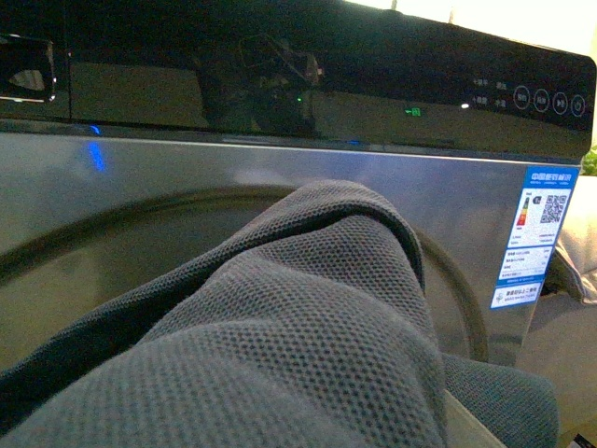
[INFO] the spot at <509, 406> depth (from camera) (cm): 10.5
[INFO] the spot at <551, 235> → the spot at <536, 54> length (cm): 15.2
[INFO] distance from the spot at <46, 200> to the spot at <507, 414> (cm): 20.7
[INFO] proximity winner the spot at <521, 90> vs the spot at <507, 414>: spot at <507, 414>
